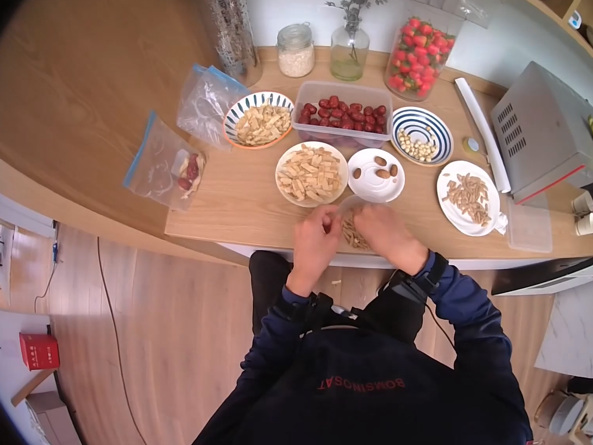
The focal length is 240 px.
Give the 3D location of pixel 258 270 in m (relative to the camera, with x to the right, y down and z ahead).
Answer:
(-0.128, 0.161, 0.796)

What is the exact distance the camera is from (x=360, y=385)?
0.271 metres

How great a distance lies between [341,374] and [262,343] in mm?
147

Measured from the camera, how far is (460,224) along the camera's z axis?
0.446 m

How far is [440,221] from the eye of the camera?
455 mm

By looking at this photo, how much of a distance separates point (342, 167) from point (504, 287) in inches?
54.23

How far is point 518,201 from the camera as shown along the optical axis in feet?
1.370

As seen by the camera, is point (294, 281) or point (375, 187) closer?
point (294, 281)

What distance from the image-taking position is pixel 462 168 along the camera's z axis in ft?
1.569

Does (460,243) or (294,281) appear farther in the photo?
(460,243)

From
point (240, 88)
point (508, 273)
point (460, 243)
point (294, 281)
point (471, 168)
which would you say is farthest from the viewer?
point (508, 273)

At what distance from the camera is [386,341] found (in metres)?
0.429

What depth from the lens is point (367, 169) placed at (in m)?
0.509

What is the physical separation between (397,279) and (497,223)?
1.082 feet

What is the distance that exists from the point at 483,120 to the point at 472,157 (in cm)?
12.8

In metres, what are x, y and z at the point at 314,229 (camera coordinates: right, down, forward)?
(0.029, 0.011, 0.383)

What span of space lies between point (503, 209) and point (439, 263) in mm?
340

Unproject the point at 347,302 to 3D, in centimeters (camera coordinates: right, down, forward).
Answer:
(26.2, 42.1, 120.2)

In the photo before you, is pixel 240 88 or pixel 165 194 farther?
pixel 240 88

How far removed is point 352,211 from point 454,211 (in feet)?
0.795

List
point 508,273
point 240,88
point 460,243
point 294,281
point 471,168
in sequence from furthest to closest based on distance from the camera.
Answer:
point 508,273 > point 240,88 > point 471,168 > point 460,243 > point 294,281

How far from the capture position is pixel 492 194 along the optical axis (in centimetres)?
44.6

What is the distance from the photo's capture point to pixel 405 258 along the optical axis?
34.1 cm
